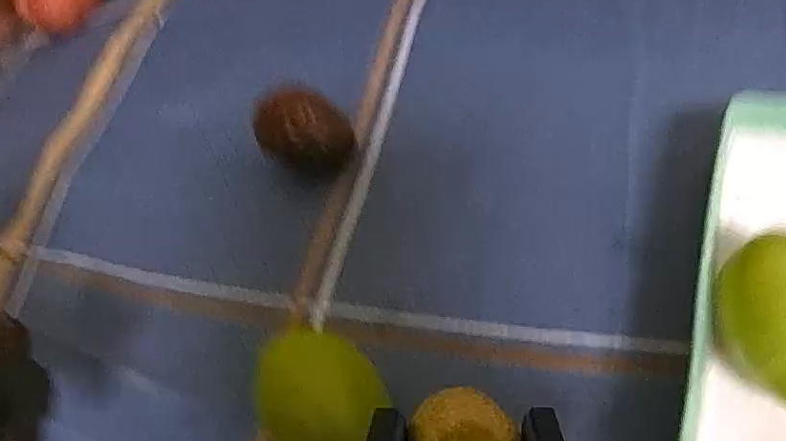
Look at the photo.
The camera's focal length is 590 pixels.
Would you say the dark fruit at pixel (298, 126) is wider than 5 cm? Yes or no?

No

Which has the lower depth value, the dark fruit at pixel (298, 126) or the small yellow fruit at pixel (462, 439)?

The small yellow fruit

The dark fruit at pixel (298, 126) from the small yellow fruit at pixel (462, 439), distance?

14.8 cm

